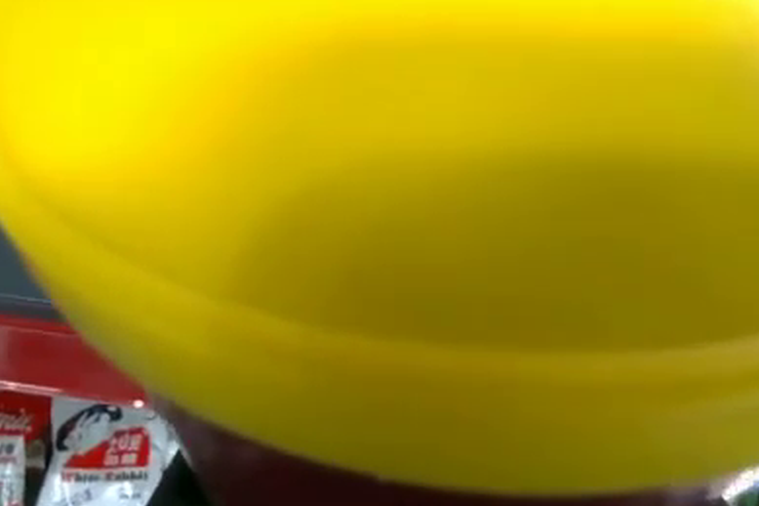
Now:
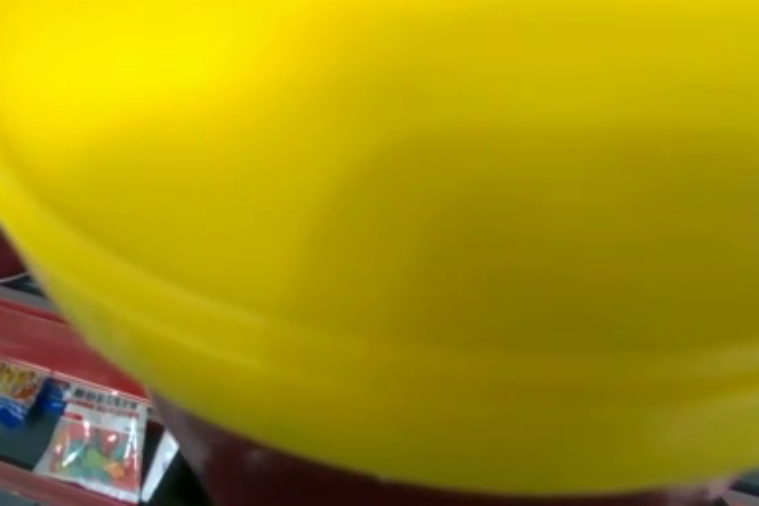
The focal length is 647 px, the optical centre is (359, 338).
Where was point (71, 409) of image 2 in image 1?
out of view
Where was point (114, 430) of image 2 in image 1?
out of view
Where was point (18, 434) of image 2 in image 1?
out of view
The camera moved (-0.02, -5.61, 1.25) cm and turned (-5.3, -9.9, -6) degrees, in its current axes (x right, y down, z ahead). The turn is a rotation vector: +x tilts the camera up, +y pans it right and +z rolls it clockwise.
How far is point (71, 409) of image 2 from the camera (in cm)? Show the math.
In image 1: out of view, so can't triangulate
Depth ≈ 73.4 cm
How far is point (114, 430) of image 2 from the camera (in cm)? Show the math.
In image 1: out of view, so can't triangulate
Depth ≈ 72.0 cm
